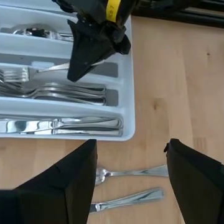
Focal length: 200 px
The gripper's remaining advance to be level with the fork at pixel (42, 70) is 24.8 centimetres.
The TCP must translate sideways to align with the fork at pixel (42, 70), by 13.4 centimetres to the left.
